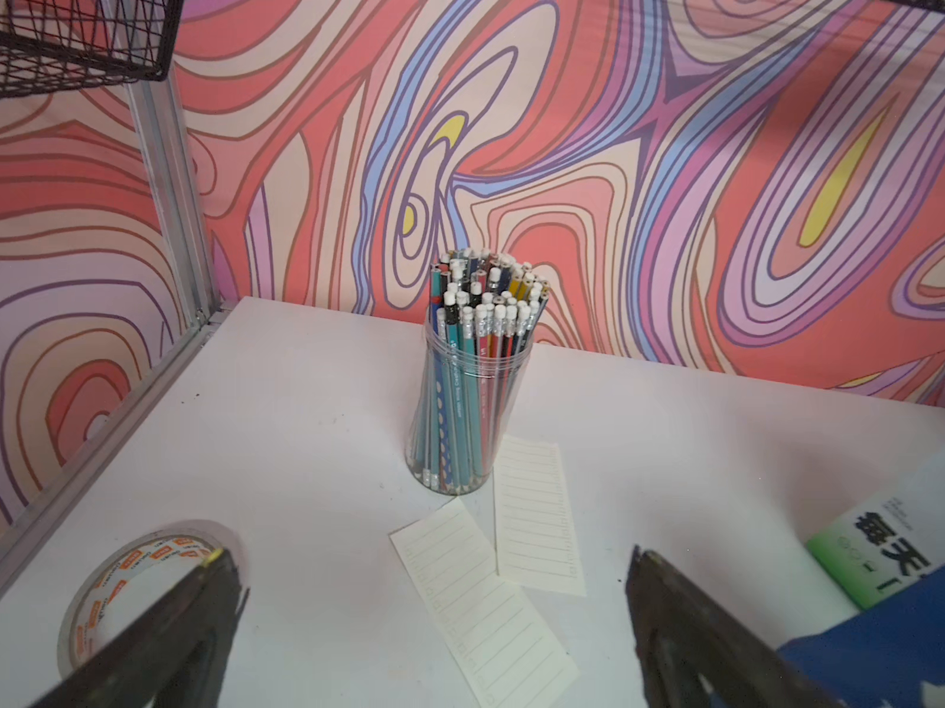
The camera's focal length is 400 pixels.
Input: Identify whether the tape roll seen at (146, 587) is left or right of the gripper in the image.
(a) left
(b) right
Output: a
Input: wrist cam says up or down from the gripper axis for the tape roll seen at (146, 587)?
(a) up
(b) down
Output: b
